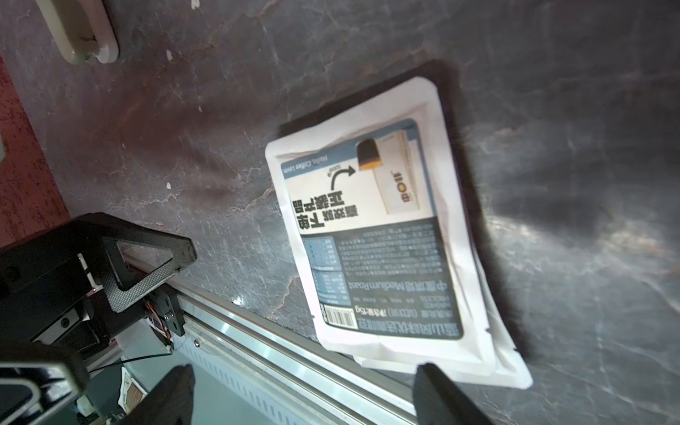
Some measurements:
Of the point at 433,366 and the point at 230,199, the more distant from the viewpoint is the point at 230,199.
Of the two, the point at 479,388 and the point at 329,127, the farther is the point at 479,388.
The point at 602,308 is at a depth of 0.134 m.
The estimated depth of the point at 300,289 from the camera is 0.227 m.
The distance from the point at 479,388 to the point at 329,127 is 0.155 m.
